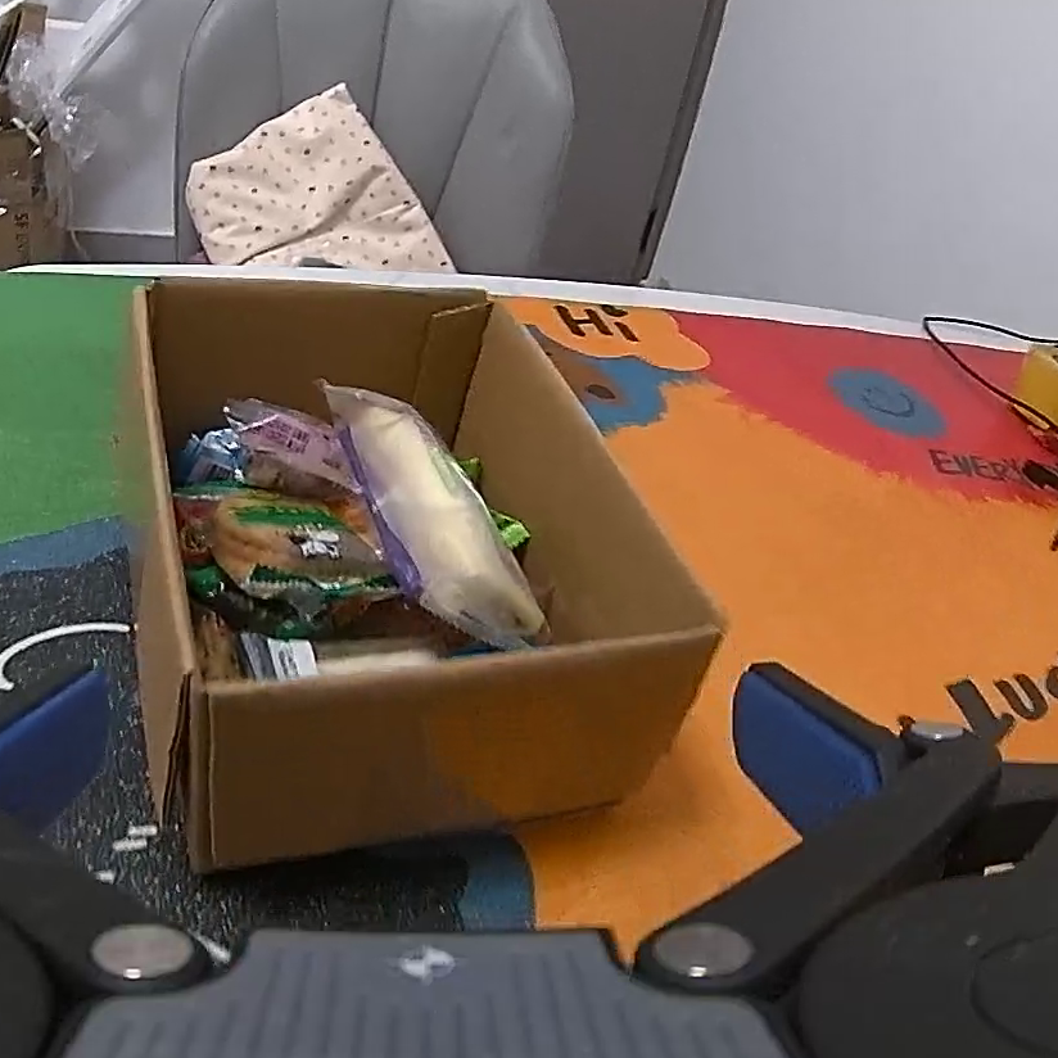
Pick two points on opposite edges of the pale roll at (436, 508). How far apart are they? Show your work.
Actual size ≈ 3.9 cm
Edges: (381, 538), (475, 488)
Size in pixels = sqrt((475 - 381)^2 + (538 - 488)^2) = 106 px
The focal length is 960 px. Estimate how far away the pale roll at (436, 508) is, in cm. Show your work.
Depth = focal length * actual size / size in pixels = 960 * 3.9 / 106 = 35.3 cm
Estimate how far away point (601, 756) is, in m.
0.285
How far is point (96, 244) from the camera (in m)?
2.015
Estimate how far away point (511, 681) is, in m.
0.249
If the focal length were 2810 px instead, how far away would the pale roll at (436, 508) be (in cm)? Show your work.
Depth = focal length * actual size / size in pixels = 2810 * 3.9 / 106 = 103.4 cm
